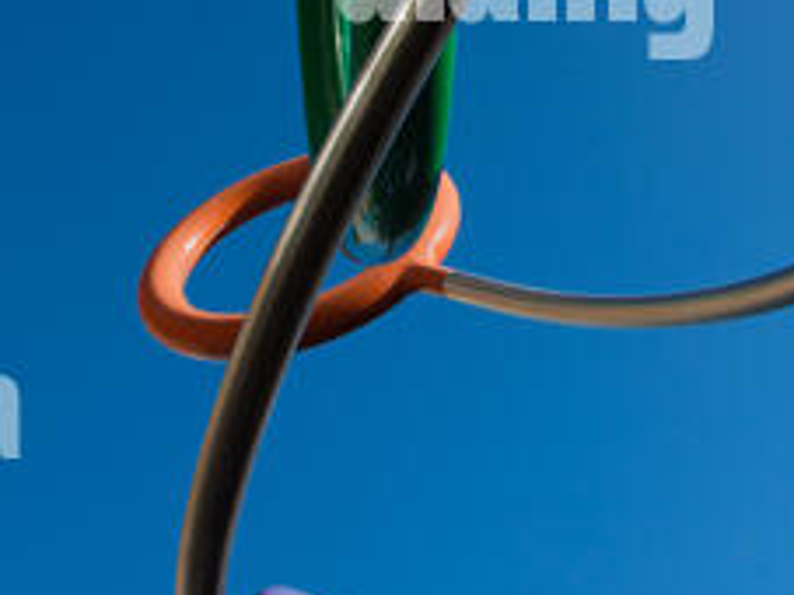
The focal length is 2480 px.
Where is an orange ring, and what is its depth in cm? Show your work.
Pixel: (327, 306)
Edge pixels: (141, 285), (449, 246)
Size in the image = √((449 − 141)² + (285 − 246)²) = 310 px
Physical size ≈ 46.7 cm
Distance from the camera = focal length × physical size ÷ size in the image = 2480 × 46.7 ÷ 310 = 373.6 cm
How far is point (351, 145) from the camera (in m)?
2.471
